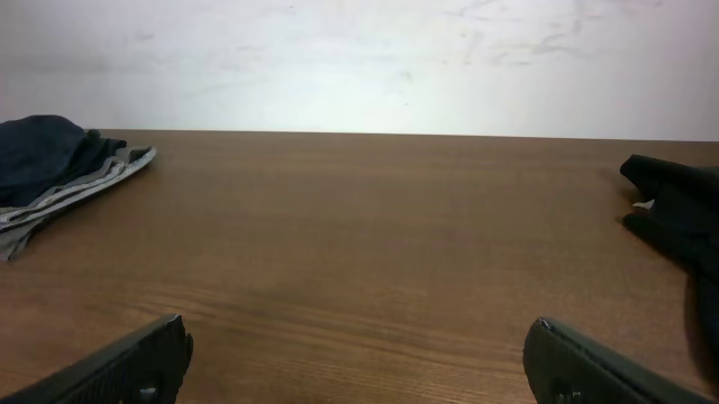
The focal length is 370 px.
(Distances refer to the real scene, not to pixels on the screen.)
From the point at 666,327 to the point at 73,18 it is 92.2 cm.
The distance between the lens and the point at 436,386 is 25.3 cm.
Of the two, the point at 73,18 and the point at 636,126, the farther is the point at 73,18.
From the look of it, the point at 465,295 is 31.9 cm from the camera.
